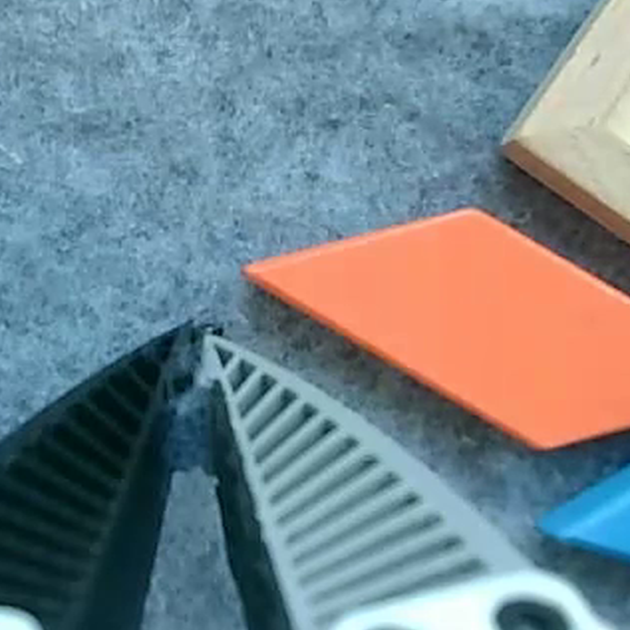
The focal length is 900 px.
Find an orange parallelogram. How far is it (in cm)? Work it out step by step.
Location: (454, 297)
Edge pixels: (461, 405), (550, 252)
Span in the image = √((550 - 461)² + (405 - 252)²) = 177 px
Real span ≈ 2.4 cm
Depth = focal length · real span / span in the image = 900 · 2.4 / 177 = 12.2 cm
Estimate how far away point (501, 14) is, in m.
0.14
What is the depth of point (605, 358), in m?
0.12
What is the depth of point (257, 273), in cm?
12.4
